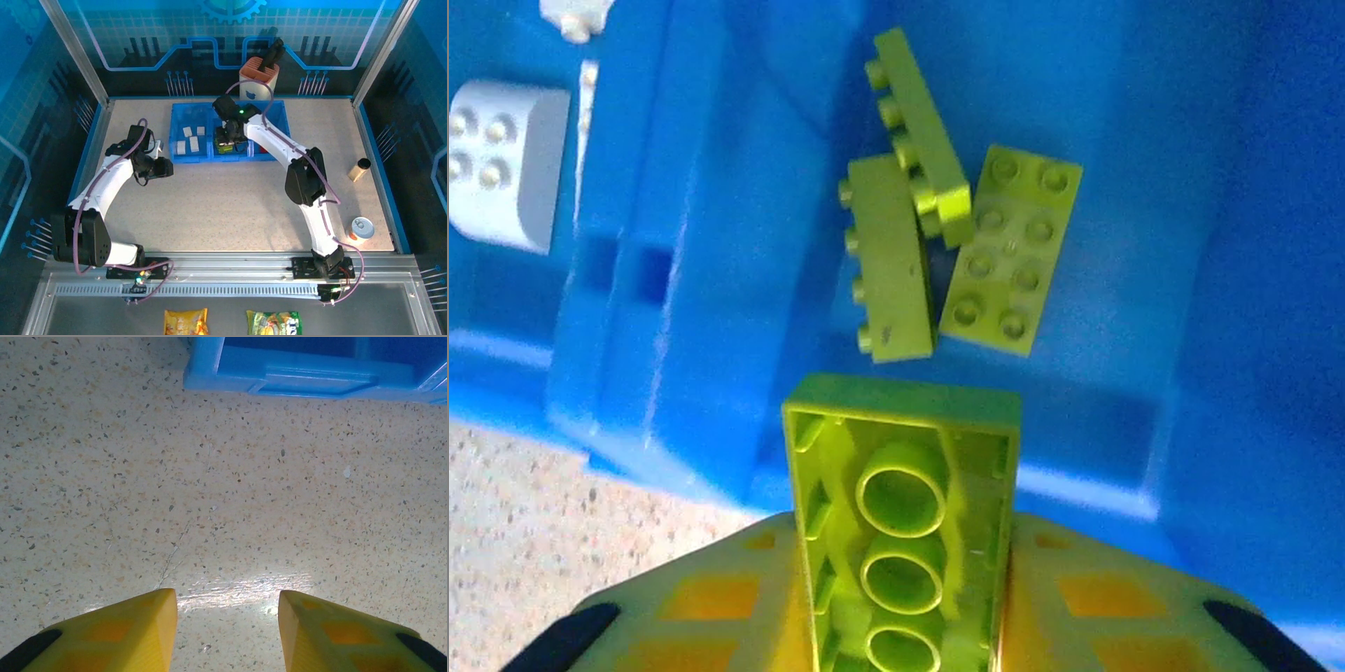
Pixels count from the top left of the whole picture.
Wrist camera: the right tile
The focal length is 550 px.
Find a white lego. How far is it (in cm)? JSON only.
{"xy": [506, 148], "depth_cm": 19.8}
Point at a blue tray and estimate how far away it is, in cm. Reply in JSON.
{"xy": [1109, 462], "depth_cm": 19.7}
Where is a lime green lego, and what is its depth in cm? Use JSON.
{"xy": [905, 518], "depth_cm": 8.0}
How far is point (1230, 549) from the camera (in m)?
0.141
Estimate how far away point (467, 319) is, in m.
0.226
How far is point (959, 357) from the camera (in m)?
0.202
